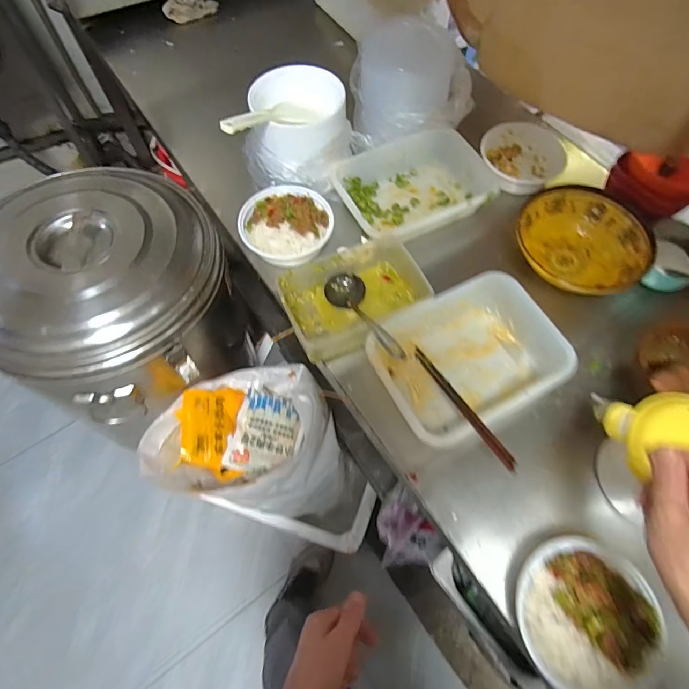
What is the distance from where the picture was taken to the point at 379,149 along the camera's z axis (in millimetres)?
859

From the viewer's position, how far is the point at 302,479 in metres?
0.899

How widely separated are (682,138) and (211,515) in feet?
4.717

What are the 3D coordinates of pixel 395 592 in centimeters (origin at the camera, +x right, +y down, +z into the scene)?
(14.6, 69.9, 116.9)

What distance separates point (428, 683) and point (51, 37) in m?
2.408

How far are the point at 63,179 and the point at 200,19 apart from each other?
28.33 inches

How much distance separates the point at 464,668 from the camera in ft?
3.715

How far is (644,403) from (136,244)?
789 millimetres

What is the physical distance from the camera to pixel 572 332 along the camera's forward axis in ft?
2.453

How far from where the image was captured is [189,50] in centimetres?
118.6

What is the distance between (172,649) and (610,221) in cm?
149.5

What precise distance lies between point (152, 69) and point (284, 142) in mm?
663

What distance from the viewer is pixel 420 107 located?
0.853 meters

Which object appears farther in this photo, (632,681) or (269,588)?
(269,588)

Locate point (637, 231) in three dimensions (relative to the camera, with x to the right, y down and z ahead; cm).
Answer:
(51.6, -19.9, 72.8)

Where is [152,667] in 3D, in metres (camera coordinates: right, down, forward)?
(-0.524, 0.887, 1.152)

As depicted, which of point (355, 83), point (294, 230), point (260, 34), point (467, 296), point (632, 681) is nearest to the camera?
point (632, 681)

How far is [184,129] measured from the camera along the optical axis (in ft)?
4.266

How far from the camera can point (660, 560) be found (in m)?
0.337

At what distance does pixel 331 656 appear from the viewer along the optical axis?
42.4 cm

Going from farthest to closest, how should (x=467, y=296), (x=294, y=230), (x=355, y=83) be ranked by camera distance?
(x=355, y=83) → (x=294, y=230) → (x=467, y=296)

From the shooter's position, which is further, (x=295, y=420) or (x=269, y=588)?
(x=269, y=588)

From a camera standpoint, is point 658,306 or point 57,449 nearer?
point 658,306
